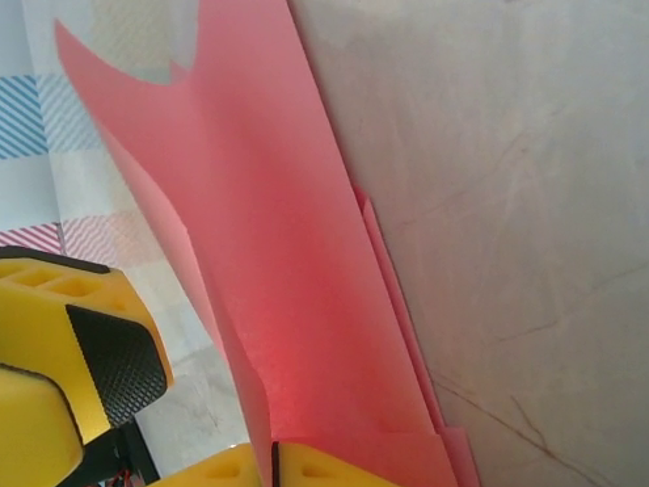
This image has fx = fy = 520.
- Do you have the folded pink sheet in sight? Reply YES or NO.
= YES
